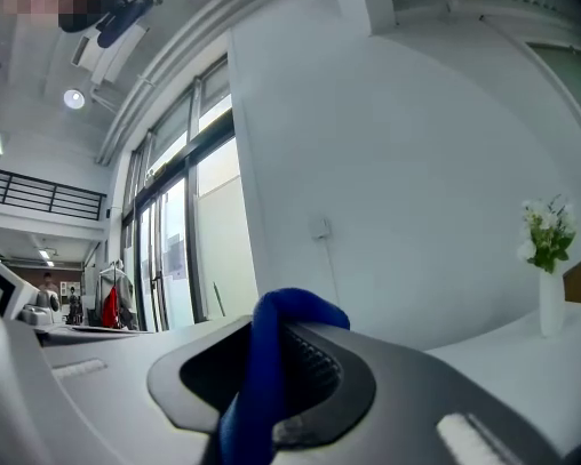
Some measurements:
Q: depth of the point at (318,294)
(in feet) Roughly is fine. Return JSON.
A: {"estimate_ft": 2}
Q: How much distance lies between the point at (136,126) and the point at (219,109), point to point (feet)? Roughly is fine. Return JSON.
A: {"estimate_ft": 8}
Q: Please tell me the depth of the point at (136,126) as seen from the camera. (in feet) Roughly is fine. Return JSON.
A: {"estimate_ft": 8}
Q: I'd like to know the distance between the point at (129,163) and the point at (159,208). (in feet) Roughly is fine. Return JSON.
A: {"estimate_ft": 8}
